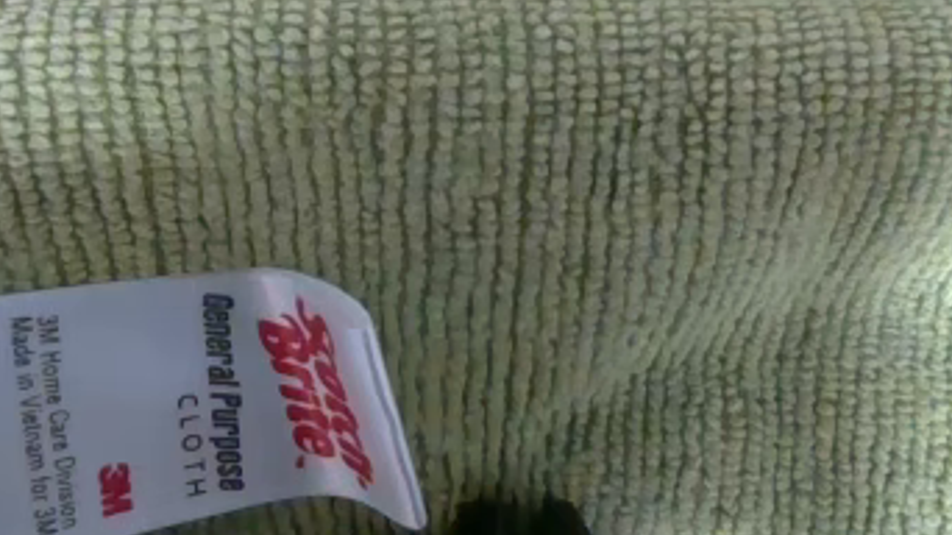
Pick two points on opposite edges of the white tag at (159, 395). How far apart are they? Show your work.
Physical span ≈ 2.2 cm
Opposite edges: (147, 282), (174, 522)
Apparent span = √((174 − 147)² + (522 − 282)²) = 242 px
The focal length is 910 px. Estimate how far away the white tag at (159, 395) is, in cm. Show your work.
Distance from the camera = focal length × physical span ÷ apparent span = 910 × 2.2 ÷ 242 = 8.3 cm
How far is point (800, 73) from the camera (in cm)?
8.1
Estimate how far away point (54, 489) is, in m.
0.08
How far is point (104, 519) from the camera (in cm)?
8.0
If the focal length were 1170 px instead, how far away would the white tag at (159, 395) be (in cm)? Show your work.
Distance from the camera = focal length × physical span ÷ apparent span = 1170 × 2.2 ÷ 242 = 10.6 cm
